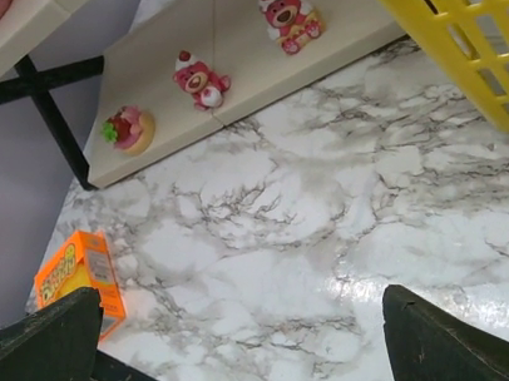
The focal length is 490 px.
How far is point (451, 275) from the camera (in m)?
0.372
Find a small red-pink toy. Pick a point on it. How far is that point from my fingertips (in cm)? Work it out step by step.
Where the fingertips would meet: pixel (238, 299), depth ≈ 14.9 cm
Small red-pink toy: pixel (196, 78), depth ≈ 53.0 cm
Ahead = object depth - fingertip depth = 53.0 - 14.9 = 38.1 cm
Right of the fingertips ≈ -6.2 cm
Down from the fingertips ≈ -18.8 cm
Straight-line distance = sqrt(ahead^2 + right^2 + down^2) = sqrt(38.1^2 + (-6.2)^2 + (-18.8)^2) = 42.9 cm
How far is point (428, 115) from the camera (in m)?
0.426
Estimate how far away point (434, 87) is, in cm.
43.1
